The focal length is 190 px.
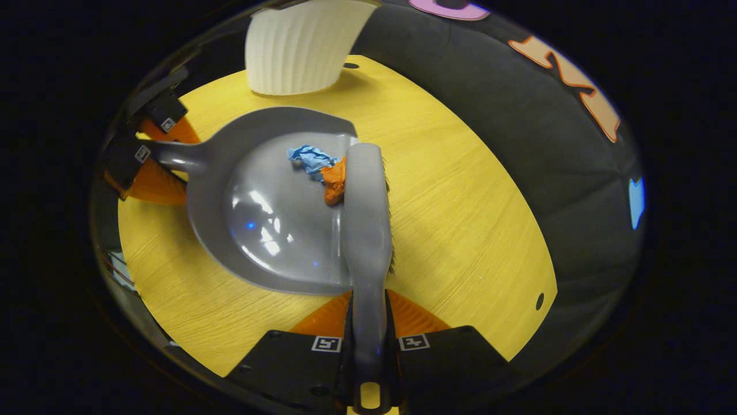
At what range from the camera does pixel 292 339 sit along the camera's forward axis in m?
0.062

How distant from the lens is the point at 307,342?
0.062 m

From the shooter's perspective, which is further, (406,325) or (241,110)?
(241,110)

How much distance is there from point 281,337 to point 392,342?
0.054 m

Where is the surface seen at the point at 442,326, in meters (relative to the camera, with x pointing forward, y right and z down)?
(0.079, 0.040, 0.072)

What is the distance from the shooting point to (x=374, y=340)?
8.0 cm

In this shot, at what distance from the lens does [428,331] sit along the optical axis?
0.076 meters

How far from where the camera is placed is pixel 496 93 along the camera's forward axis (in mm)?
283

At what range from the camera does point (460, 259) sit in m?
0.219

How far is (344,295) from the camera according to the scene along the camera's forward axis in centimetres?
11.9

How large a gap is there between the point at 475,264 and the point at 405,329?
195 mm

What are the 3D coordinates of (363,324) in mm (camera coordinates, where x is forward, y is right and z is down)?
(86, -4, 71)

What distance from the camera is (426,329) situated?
7.8cm

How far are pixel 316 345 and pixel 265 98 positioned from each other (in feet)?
1.246

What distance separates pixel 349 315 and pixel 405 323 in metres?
0.034
